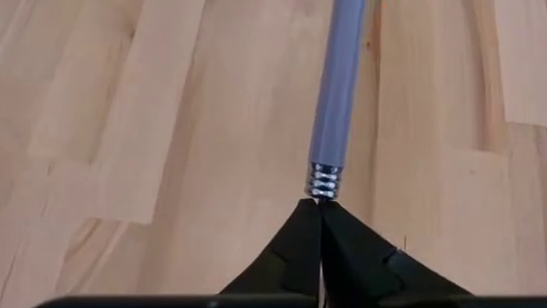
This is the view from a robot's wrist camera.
Estimate depth: pixel 287,132. (Unit: cm) Tell me briefly.
Answer:
About 26.6 cm from the camera.
How far away from the viewer does pixel 88,68 sit, in cm? Answer in a sentence.
Answer:
It's 28.0 cm away.
Can you tell how much farther the camera is from pixel 74,176 than from pixel 300,302, in cm? Answer in a sentence.
Answer:
I'd say 21.9 cm.
Find the distance between pixel 249,146 and the camera. (Unit: cm) Tell me briefly.
Answer:
Somewhere near 26.2 cm.
